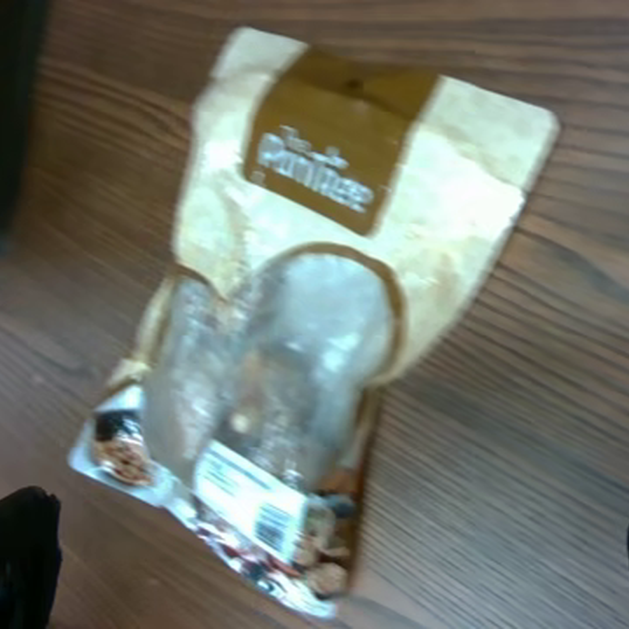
- Point to the pouch, then give the depth in millimeters.
- (311, 315), 224mm
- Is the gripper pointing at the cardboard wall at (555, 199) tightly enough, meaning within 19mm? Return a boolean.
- I can't answer that: there isn't a cardboard wall in the photo.
